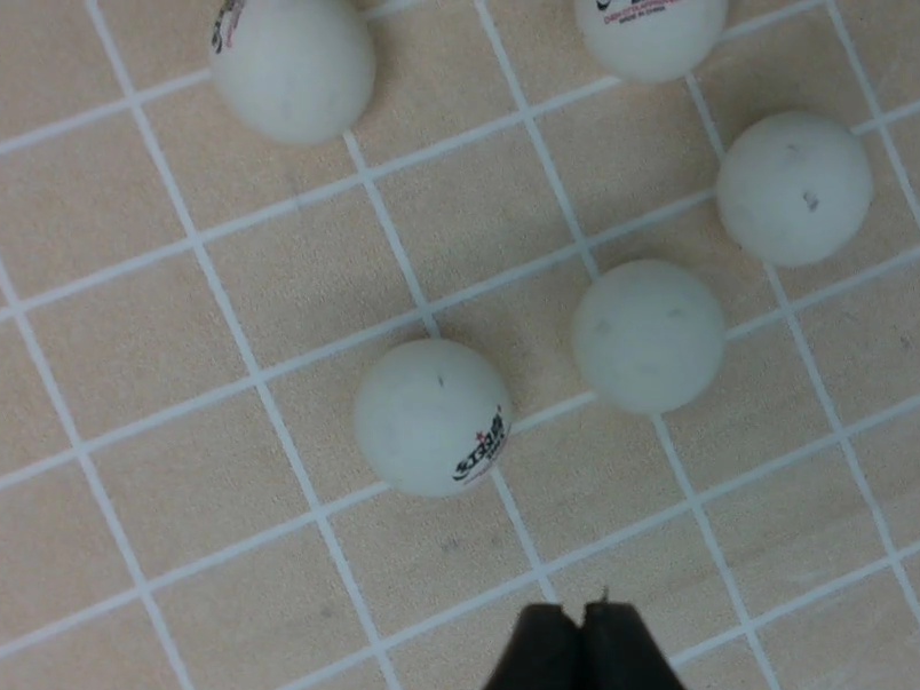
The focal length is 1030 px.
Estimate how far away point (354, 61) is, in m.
0.250
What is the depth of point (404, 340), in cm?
28.1
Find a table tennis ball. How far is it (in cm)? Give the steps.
Position in the image: (293, 64)
Opposite edges: (212, 72), (374, 72)
Span in pixels = 374 - 212 = 162 px
Actual span ≈ 3.8 cm
Depth = focal length · actual span / span in pixels = 1030 · 3.8 / 162 = 24.2 cm
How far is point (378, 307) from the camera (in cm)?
28.0
